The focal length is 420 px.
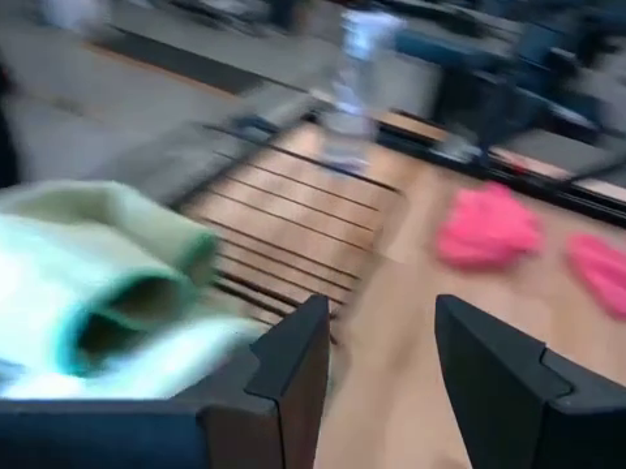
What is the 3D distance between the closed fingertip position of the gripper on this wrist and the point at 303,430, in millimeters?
42

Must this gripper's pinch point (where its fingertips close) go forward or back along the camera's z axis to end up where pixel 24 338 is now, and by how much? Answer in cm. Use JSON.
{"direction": "forward", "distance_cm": 12.2}

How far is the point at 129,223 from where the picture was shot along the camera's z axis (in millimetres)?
327

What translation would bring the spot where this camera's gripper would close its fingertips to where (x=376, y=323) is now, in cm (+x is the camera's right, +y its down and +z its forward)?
(5.6, 8.4, 38.1)

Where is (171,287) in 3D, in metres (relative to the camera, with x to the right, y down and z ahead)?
(-0.089, 0.034, 0.274)

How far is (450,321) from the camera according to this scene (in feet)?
0.295

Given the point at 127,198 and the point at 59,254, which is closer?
the point at 59,254

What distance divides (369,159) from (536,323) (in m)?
0.418

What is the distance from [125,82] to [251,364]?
11.219 ft

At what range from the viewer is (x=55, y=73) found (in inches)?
117.38

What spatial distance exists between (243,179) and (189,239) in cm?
38.4

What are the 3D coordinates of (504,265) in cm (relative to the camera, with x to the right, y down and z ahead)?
(27.9, 4.5, 59.6)

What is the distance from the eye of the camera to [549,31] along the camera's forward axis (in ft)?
1.438

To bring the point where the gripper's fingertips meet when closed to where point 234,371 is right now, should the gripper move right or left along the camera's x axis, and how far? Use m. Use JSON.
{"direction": "left", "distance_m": 0.031}

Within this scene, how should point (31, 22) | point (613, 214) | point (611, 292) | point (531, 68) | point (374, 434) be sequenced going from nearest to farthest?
point (374, 434), point (531, 68), point (611, 292), point (613, 214), point (31, 22)

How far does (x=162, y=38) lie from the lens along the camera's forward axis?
3874 mm

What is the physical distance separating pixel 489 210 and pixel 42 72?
328.0cm

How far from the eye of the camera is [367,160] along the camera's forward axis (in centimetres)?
78.7

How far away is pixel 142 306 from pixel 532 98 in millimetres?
467

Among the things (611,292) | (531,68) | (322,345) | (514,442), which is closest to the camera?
(514,442)

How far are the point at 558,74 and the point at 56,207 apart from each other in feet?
1.681

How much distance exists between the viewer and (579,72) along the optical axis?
0.465m

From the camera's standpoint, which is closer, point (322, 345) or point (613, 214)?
point (322, 345)

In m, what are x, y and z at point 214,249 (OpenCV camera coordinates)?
(-0.076, 0.012, 0.335)

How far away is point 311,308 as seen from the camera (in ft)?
0.316

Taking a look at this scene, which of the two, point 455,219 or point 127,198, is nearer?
point 127,198

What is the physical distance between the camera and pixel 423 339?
1.566 ft
